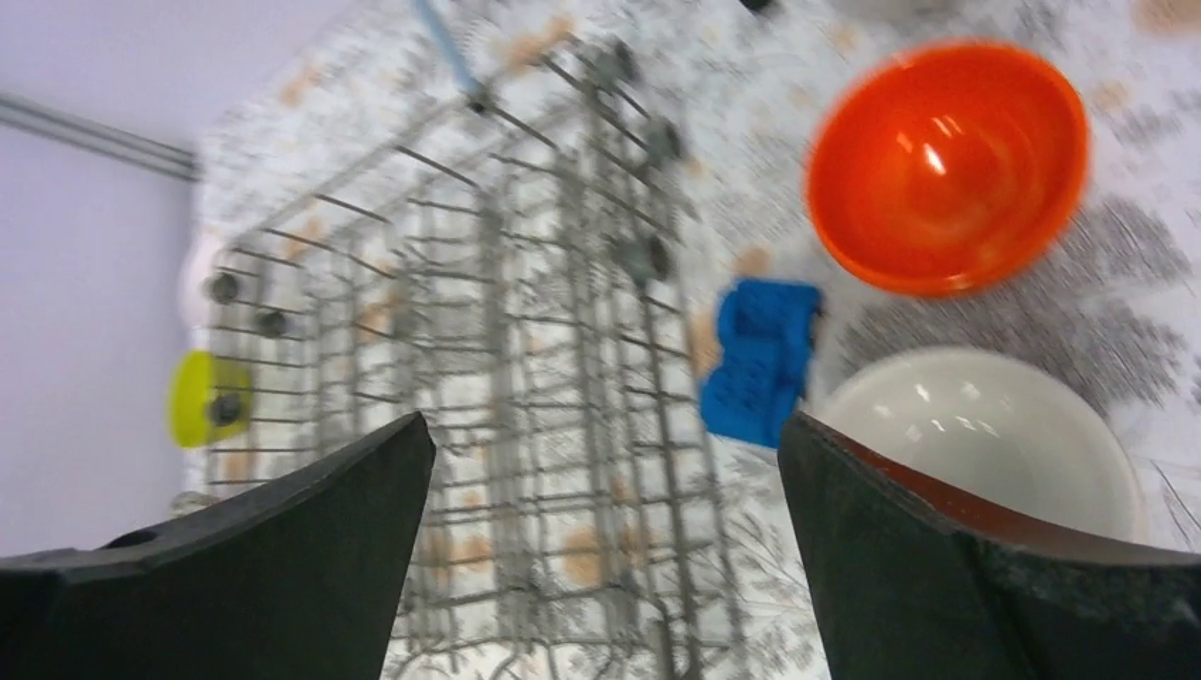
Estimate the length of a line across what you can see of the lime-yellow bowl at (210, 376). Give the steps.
Physical size ≈ 10.2 cm
Edges: (205, 444), (216, 357)
Size in pixels = √((216 − 205)² + (444 − 357)²) = 88 px
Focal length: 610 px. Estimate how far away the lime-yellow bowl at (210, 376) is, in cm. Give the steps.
Distance = focal length × physical size / size in pixels = 610 × 10.2 / 88 = 70.7 cm
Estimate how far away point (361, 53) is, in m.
0.66
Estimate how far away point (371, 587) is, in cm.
11.2
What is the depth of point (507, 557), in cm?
46.2
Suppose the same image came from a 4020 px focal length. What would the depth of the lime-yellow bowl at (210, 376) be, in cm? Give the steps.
Distance = focal length × physical size / size in pixels = 4020 × 10.2 / 88 = 466.0 cm
